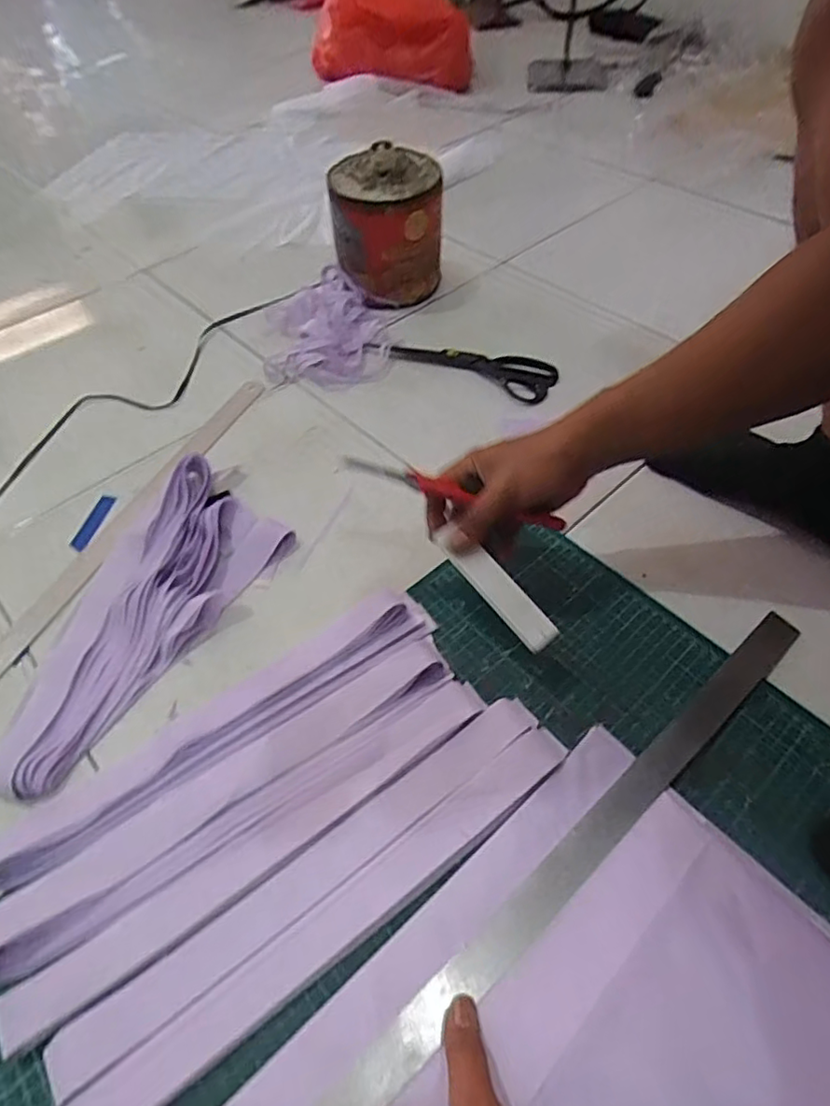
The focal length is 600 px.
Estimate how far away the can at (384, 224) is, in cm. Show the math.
Endpoints: (384, 139), (384, 307)
True size ≈ 22.6 cm
Size in the image = 307 − 139 = 168 px
Depth = focal length × true size ÷ size in the image = 600 × 22.6 ÷ 168 = 80.7 cm
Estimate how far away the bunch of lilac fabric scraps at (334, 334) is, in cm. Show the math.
Endpoints: (270, 327), (385, 327)
True size ≈ 15.3 cm
Size in the image = 385 − 270 = 115 px
Depth = focal length × true size ÷ size in the image = 600 × 15.3 ÷ 115 = 79.8 cm
